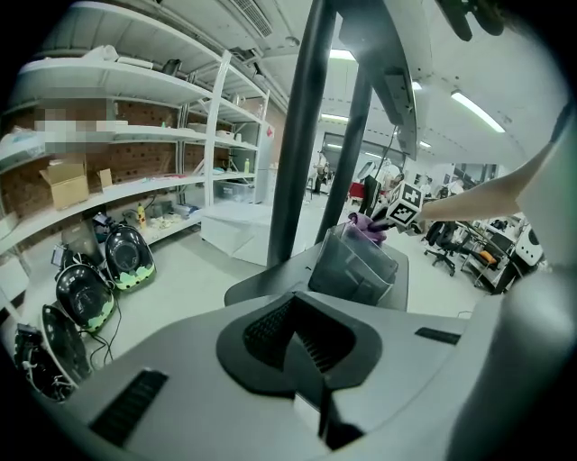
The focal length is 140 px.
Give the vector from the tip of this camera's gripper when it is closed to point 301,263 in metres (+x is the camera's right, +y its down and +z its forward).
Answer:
(0.012, 0.018, 0.146)

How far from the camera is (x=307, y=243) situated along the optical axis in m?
1.588

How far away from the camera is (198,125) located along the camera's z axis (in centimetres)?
125.8

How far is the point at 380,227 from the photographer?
1.239 feet

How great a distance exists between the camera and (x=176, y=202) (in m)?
1.483

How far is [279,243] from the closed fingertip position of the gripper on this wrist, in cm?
13.9

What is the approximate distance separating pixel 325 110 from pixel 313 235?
4.203 meters

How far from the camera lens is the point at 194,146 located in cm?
151.3

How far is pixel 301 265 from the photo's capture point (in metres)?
0.251

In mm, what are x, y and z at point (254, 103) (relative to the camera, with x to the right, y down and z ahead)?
(-581, -1953, 1694)

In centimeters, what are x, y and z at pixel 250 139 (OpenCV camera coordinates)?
(-68.9, -147.1, 201.4)

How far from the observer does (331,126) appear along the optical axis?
187.09 inches

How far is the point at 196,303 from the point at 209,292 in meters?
0.115

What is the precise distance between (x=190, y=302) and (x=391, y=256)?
41.10 inches

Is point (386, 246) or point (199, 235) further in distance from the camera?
point (199, 235)

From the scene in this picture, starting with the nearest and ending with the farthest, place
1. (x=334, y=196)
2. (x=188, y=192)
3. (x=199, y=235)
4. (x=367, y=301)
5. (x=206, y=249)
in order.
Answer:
(x=367, y=301) < (x=334, y=196) < (x=206, y=249) < (x=199, y=235) < (x=188, y=192)

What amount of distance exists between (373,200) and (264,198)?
225.6cm

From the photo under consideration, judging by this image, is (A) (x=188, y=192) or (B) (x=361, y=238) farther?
(A) (x=188, y=192)

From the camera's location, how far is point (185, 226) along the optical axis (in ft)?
3.832

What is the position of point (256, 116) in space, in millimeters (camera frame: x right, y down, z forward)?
(-534, -1696, 1732)

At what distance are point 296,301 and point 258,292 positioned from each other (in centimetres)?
10.2

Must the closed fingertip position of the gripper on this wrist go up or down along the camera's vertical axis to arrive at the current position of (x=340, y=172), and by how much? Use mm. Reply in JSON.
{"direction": "up", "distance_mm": 198}

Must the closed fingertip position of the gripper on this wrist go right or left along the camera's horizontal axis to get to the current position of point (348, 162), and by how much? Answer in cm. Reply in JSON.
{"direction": "right", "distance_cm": 14.2}

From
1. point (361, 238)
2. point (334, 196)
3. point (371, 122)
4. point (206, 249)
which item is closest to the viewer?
point (361, 238)

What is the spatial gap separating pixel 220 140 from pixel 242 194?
79.7 cm

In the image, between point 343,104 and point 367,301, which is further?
point 343,104

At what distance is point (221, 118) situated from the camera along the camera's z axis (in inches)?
66.12
